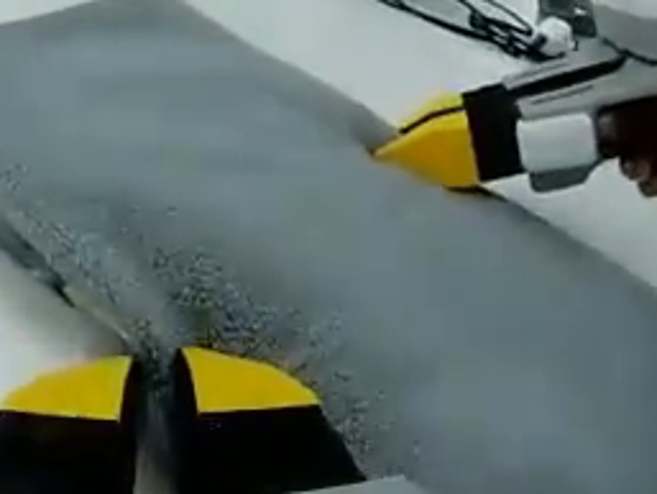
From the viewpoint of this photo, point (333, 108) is 23.8 centimeters away.
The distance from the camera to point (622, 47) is 20.6 centimeters.
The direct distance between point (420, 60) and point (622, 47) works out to 23.6 centimeters.
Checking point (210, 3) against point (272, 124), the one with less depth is point (272, 124).
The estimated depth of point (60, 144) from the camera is 16.0 centimeters.
